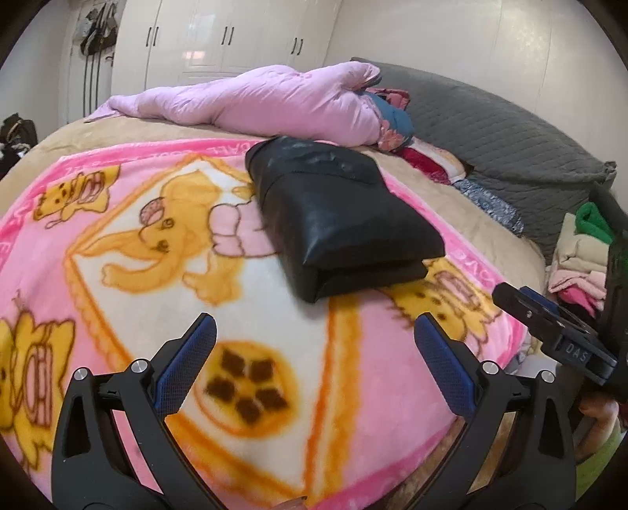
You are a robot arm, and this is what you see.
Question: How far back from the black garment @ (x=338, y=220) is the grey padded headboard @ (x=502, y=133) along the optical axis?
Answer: ~61.3 cm

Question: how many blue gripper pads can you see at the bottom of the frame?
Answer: There are two blue gripper pads.

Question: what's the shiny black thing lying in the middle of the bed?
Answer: A folded black garment, possibly a jacket

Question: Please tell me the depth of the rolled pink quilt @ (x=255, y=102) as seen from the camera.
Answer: ~72.2 cm

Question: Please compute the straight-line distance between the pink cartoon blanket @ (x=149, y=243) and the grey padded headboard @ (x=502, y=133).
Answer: ~147.7 cm

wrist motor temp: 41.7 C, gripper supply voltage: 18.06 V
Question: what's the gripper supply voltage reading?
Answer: 18.06 V

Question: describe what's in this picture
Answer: A gripper is held over a bed spread with a pink and yellow cartoon blanket, with a folded black item on top, a bunched lilac quilt behind it and white cupboards in the background.

